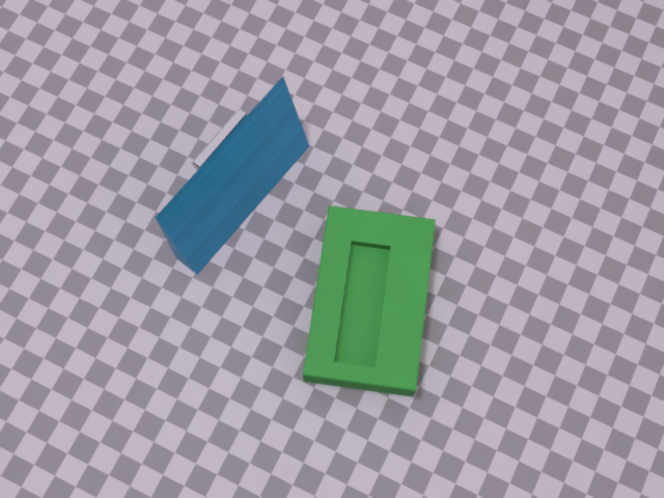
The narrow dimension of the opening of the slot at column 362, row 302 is 17 millimeters.
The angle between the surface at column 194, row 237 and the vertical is 13°.
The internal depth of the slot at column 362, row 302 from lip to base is 5 millimeters.
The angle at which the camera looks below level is 72°.
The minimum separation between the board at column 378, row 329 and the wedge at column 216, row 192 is 28 millimeters.
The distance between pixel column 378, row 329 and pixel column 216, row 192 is 86 millimeters.
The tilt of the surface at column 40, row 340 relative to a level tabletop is 0°.
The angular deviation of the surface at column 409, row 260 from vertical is 90°.
